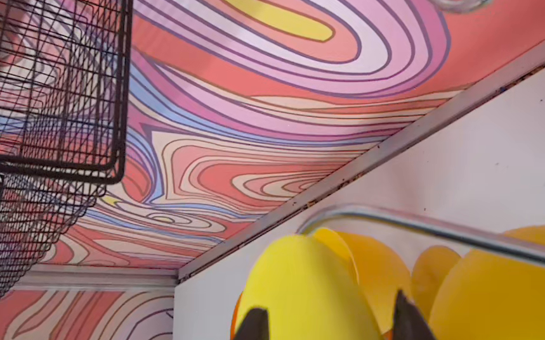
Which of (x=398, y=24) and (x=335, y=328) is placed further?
(x=398, y=24)

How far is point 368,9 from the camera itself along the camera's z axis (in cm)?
37.0

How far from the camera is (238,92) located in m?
0.477

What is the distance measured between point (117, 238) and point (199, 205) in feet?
0.643

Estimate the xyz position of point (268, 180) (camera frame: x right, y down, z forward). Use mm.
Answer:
(-4, 11, 674)

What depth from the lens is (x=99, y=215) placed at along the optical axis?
74.8 cm

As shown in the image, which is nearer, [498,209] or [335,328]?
[335,328]

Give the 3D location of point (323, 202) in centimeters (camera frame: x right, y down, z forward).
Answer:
(7.8, 4.1, 63.8)

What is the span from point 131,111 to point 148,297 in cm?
61.0

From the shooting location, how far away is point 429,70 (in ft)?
1.478

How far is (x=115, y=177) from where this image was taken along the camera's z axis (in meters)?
0.192

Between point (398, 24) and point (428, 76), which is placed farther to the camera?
point (428, 76)

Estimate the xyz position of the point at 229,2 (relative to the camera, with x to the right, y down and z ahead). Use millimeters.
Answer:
(-37, -138, 362)

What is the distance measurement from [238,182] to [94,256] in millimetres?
400

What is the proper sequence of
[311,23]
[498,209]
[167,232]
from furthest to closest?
1. [167,232]
2. [498,209]
3. [311,23]

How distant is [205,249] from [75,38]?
600 millimetres

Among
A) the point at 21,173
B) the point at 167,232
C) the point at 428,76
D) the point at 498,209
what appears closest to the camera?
the point at 21,173

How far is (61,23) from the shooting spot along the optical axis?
372mm

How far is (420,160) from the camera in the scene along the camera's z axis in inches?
19.68

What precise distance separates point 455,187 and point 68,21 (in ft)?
1.337

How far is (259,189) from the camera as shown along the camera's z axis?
69.7 cm

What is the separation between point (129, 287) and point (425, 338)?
38.68 inches

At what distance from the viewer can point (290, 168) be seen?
25.38 inches
